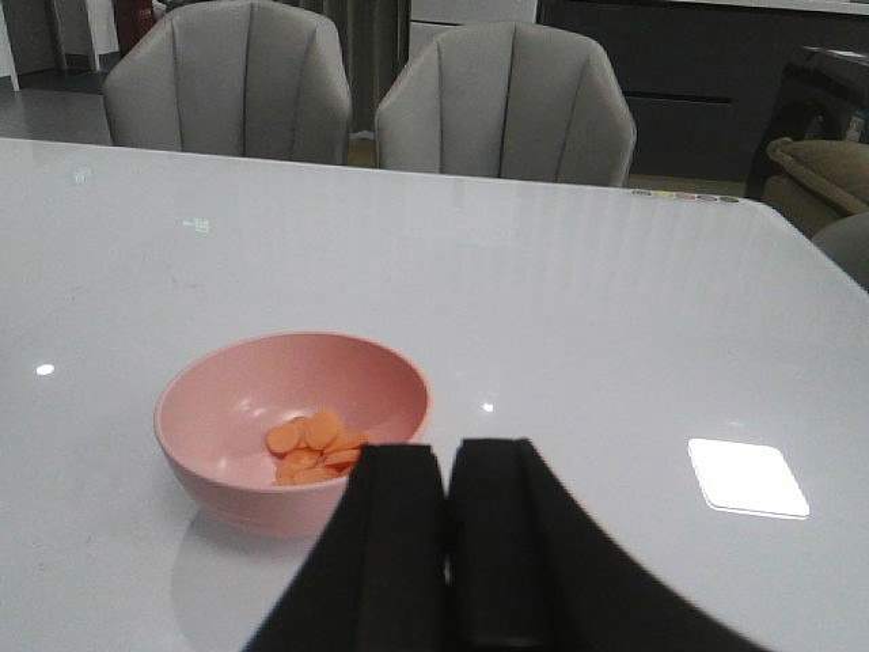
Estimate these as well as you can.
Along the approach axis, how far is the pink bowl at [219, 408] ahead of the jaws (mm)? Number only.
226

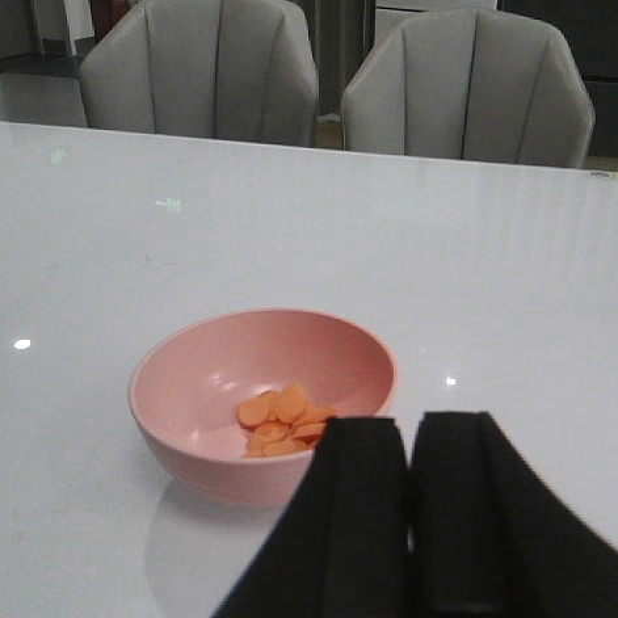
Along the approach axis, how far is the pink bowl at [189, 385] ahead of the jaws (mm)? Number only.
224

